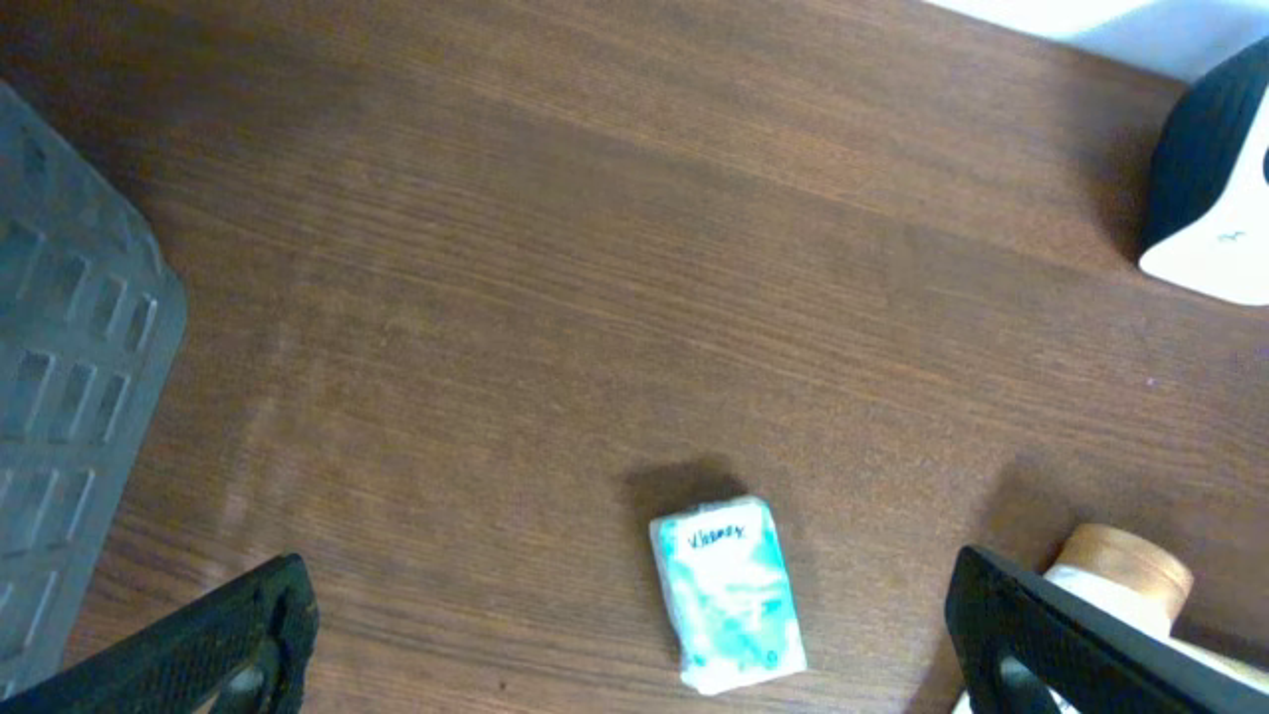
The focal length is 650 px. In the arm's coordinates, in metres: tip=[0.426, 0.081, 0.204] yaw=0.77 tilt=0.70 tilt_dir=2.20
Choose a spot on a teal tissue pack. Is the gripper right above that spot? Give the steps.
Teal tissue pack: at (716, 544)
Going straight down, the gripper lands at: (580, 533)
Offset right in the picture ≈ 0.059 m
Offset up in the picture ≈ -0.003 m
Picture right, in the arm's axes = (cos(yaw), sin(yaw)) = (cos(0.77), sin(0.77)) = (0.718, 0.696)
Picture up, in the arm's axes = (-sin(yaw), cos(yaw)) = (-0.696, 0.718)
Move = offset right × picture right + offset up × picture up = 0.059 × (0.718, 0.696) + (-0.003) × (-0.696, 0.718) = (0.044, 0.039) m
New position = tip + move = (0.426, 0.081) + (0.044, 0.039) = (0.470, 0.120) m
Length of the move = √(0.044² + 0.039²) = 0.059 m
Lined up (within 0.02 m)? 0.059 ≥ 0.02, so no
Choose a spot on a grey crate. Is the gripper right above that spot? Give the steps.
Grey crate: at (90, 288)
Going straight down, the gripper lands at: (580, 533)
Offset right in the picture ≈ -0.170 m
Offset up in the picture ≈ 0.081 m
Picture right, in the arm's axes = (cos(yaw), sin(yaw)) = (cos(0.77), sin(0.77)) = (0.718, 0.696)
Picture up, in the arm's axes = (-sin(yaw), cos(yaw)) = (-0.696, 0.718)
Move = offset right × picture right + offset up × picture up = -0.170 × (0.718, 0.696) + 0.081 × (-0.696, 0.718) = (-0.178, -0.060) m
New position = tip + move = (0.426, 0.081) + (-0.178, -0.060) = (0.248, 0.021) m
Length of the move = √((-0.178)² + (-0.060)²) = 0.188 m
Lined up (within 0.02 m)? 0.188 ≥ 0.02, so no
